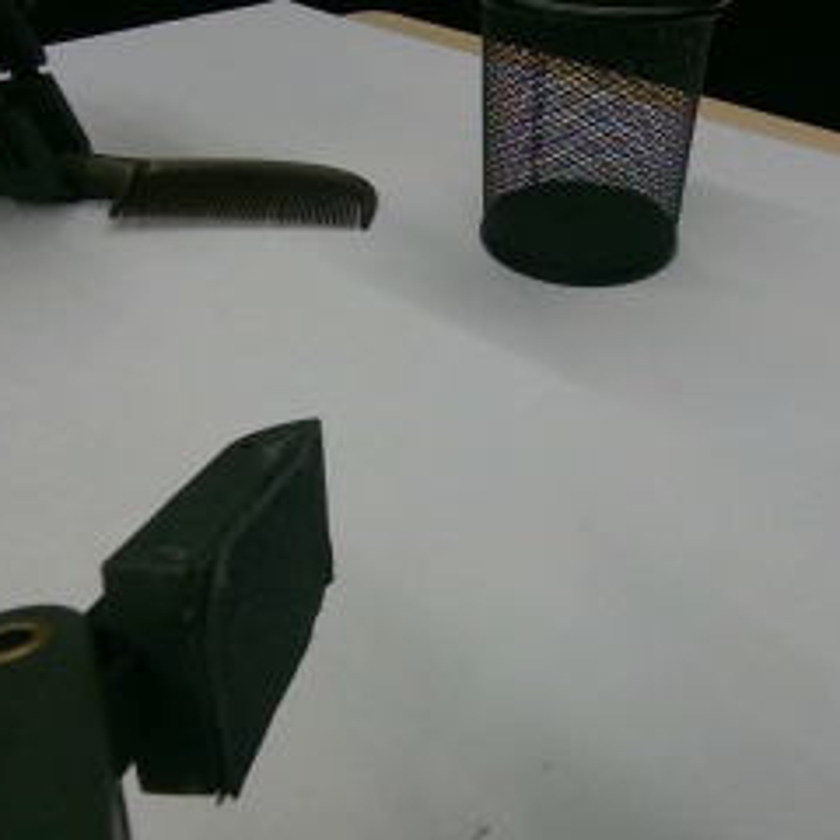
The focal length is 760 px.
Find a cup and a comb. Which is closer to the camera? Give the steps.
Cup: pixel (593, 61), depth ≈ 24.0 cm
Comb: pixel (190, 187), depth ≈ 32.9 cm
Comparison: 24.0 < 32.9
Closer: cup
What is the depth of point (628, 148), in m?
0.261
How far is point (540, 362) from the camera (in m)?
0.257
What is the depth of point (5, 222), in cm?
31.3
